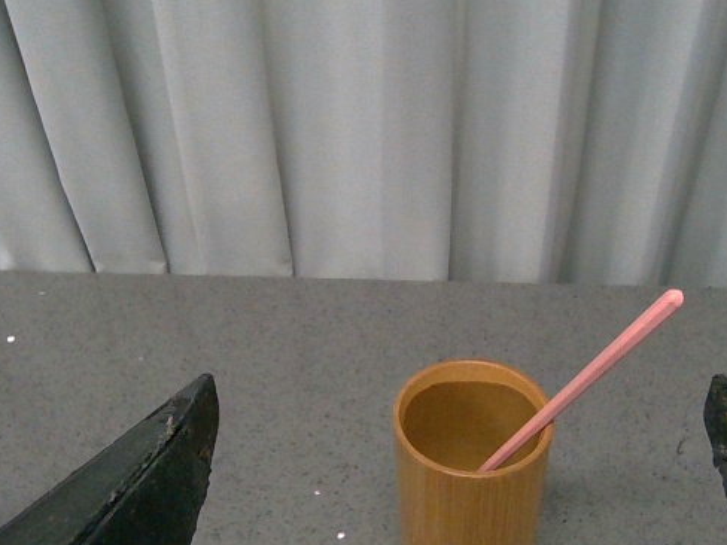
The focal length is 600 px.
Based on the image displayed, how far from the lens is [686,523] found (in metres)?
0.382

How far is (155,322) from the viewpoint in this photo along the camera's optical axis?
59.6cm

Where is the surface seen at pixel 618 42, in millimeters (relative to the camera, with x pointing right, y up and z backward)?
(239, 215, -532)

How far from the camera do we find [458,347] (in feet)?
1.790

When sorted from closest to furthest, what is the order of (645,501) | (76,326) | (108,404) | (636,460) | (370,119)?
(645,501), (636,460), (108,404), (370,119), (76,326)

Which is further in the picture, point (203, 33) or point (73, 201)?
point (73, 201)

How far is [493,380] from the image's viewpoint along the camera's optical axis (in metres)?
0.334

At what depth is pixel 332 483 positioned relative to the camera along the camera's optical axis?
0.425 metres

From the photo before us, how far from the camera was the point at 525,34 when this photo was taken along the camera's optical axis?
0.514m

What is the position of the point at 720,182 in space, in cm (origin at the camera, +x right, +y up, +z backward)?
(37.5, 9.5, -59.5)

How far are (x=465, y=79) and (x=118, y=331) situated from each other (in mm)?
411

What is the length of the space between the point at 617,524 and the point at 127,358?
42.7cm

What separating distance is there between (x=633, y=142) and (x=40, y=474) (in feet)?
1.936

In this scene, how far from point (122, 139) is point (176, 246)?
0.130 metres

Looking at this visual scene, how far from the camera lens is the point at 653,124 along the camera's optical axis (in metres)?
0.552

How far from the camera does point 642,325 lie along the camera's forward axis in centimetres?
24.5

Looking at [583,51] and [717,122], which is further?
[717,122]

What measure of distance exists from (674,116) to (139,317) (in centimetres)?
55.3

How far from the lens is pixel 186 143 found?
0.574 m

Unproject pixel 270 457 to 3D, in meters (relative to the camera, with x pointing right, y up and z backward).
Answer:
(-0.068, -0.137, -0.447)

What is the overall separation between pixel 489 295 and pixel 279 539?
328 mm

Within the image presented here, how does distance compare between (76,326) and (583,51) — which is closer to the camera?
(583,51)

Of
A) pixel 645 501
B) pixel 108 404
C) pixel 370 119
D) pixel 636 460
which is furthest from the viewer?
pixel 370 119
